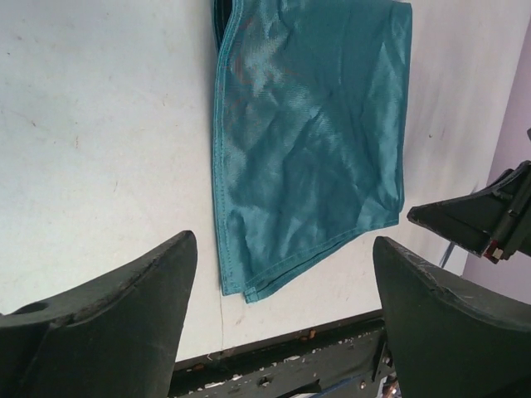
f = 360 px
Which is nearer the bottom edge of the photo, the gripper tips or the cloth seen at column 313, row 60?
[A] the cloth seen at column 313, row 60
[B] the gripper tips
[B]
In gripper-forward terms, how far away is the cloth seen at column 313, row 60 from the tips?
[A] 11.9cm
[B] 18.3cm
[B]
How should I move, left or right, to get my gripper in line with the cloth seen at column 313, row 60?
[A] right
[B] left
[A]
